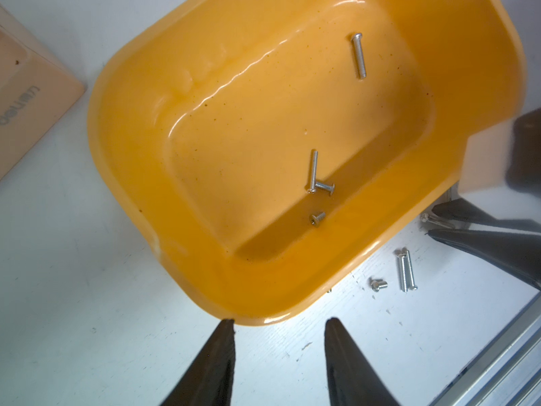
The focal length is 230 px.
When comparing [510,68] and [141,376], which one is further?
[141,376]

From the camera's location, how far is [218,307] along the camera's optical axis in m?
0.127

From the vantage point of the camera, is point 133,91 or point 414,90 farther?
point 414,90

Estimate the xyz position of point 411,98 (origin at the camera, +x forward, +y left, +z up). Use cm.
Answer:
(19.3, -12.4, 8.6)

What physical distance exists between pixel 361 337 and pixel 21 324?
273 millimetres

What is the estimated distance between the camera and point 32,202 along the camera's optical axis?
18.3 cm

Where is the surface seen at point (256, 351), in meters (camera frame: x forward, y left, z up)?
(0.194, 0.011, -0.117)

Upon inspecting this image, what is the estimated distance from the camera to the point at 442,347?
0.665 ft

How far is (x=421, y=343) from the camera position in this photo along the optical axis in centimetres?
20.1

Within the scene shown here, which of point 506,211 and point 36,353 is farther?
point 36,353

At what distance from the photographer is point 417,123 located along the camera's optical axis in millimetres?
193

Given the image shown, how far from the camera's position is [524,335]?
0.205 meters

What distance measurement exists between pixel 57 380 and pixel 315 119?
28.3 cm

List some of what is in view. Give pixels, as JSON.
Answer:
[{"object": "peach file organizer", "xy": [4, 105]}]

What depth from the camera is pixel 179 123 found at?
0.602 ft

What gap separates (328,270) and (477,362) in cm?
20.3

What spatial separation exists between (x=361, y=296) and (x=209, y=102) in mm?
200

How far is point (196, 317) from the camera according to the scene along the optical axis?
0.191 m
